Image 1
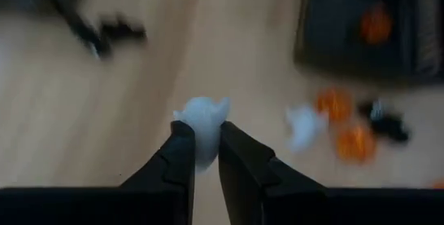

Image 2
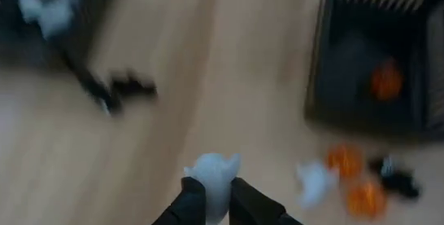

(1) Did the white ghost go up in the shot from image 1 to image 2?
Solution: no
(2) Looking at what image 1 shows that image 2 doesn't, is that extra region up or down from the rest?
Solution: down
